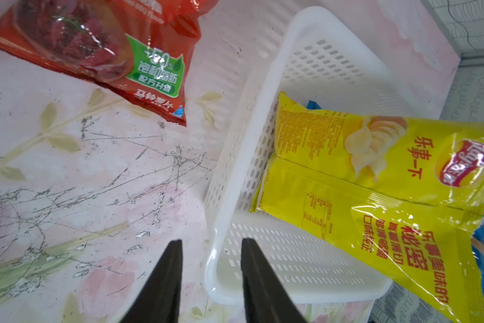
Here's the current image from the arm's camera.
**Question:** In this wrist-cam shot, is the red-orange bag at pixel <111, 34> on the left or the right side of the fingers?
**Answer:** Left

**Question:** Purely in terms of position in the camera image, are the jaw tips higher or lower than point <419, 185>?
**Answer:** Lower

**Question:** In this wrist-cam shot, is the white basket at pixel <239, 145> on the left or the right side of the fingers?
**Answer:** Right

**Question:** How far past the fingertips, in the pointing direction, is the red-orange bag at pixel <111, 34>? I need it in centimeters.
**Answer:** 10.9 centimeters

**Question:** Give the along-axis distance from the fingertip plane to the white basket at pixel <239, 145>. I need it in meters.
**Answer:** 0.090 meters

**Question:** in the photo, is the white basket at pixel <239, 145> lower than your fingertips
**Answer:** No

